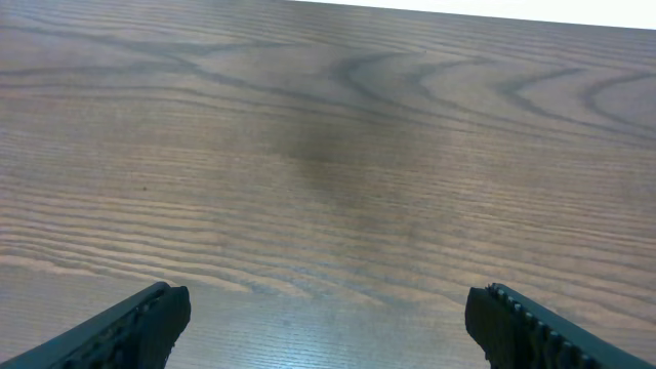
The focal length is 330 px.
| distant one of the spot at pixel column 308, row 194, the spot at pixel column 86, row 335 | The spot at pixel column 308, row 194. |
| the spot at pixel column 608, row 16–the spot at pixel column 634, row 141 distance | 16 cm. |
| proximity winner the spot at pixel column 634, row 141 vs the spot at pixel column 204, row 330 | The spot at pixel column 204, row 330. |
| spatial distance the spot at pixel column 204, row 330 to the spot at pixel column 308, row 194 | 17 cm. |
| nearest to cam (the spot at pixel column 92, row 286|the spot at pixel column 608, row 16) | The spot at pixel column 92, row 286. |
